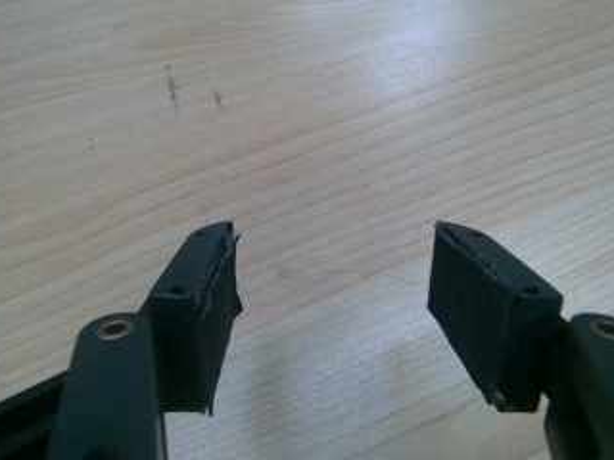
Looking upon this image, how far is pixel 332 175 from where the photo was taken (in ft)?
0.565

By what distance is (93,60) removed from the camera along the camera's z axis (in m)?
0.226

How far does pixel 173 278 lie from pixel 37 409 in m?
0.029

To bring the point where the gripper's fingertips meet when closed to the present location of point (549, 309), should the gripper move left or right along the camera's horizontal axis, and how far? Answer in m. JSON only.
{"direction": "right", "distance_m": 0.035}

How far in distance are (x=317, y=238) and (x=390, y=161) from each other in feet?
0.156

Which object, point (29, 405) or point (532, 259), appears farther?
point (532, 259)

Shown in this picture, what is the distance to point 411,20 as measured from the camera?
22.8 centimetres

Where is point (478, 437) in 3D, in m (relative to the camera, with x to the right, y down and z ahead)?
(0.048, 0.059, 0.118)

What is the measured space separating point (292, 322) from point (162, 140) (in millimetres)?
108

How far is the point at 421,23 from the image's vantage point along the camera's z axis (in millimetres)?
226

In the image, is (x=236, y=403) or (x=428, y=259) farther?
(x=428, y=259)

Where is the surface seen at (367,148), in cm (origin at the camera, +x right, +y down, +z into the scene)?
(2.6, -3.5, 17.9)

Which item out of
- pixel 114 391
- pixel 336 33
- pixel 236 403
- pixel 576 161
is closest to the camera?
pixel 114 391

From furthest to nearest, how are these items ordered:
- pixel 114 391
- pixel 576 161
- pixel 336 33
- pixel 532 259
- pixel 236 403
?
pixel 336 33
pixel 576 161
pixel 532 259
pixel 236 403
pixel 114 391

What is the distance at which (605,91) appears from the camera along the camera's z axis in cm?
19.0

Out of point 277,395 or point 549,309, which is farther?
point 277,395

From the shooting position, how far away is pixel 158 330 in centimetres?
7.0

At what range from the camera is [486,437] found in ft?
0.388

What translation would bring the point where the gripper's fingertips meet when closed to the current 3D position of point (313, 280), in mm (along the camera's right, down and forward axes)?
(-3, 11, 34)

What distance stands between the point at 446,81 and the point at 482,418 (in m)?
0.148

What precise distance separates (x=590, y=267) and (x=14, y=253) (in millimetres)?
213

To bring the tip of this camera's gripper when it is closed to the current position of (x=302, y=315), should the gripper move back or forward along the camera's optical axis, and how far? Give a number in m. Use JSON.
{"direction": "forward", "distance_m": 0.028}

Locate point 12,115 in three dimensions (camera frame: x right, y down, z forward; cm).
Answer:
(-15.1, -5.9, 20.4)

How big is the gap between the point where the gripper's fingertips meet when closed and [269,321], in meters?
0.041

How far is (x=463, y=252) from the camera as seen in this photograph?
8.7 cm

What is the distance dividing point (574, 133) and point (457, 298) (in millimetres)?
130

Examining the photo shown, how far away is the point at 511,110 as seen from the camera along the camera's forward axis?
187 mm
